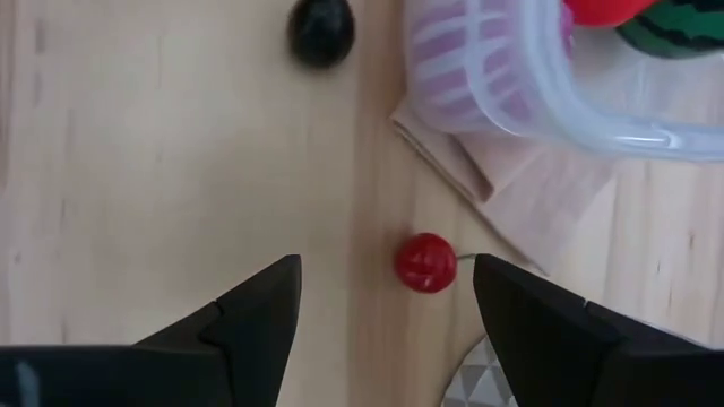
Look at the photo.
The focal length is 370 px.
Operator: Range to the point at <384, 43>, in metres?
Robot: around 0.139 metres
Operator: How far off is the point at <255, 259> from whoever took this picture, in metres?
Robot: around 0.130 metres
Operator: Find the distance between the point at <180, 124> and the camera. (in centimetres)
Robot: around 11.9 centimetres
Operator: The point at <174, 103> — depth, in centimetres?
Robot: around 11.8 centimetres
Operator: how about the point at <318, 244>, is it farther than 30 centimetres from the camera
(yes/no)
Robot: no
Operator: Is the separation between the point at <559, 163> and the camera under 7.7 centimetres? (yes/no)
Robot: no
